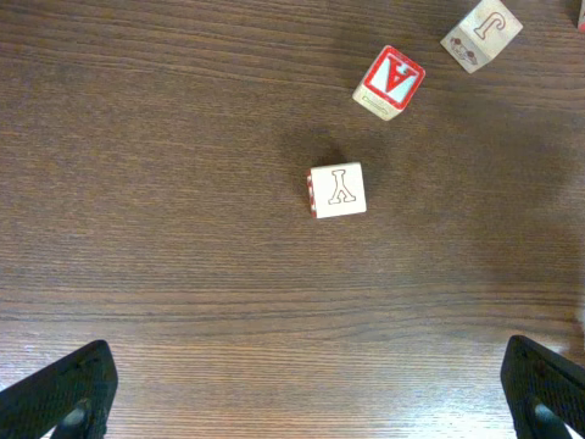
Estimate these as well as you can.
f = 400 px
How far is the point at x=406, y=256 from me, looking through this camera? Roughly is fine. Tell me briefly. 27 centimeters or so.
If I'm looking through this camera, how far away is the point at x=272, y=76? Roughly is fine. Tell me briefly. Around 26 centimeters.
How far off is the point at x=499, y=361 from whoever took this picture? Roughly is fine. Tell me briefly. About 28 centimeters from the camera.
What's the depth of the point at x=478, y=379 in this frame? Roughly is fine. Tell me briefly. Maybe 28 centimeters.
